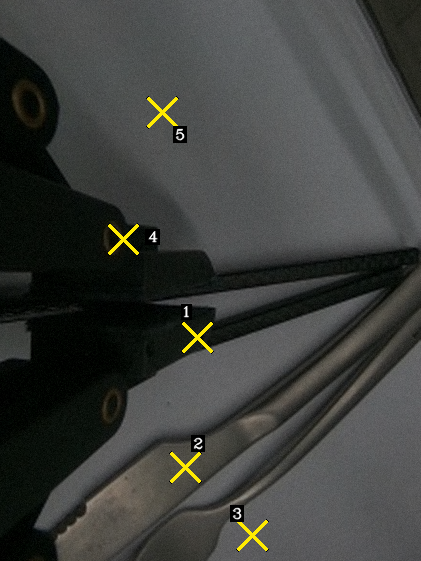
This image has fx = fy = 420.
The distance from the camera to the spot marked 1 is 3.5 inches.
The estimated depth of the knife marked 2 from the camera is 5.0 inches.
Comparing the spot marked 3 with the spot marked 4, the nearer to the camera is the spot marked 4.
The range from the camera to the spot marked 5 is 4.3 inches.
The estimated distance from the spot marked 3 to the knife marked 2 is 1.7 inches.
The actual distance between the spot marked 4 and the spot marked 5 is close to 2.2 inches.
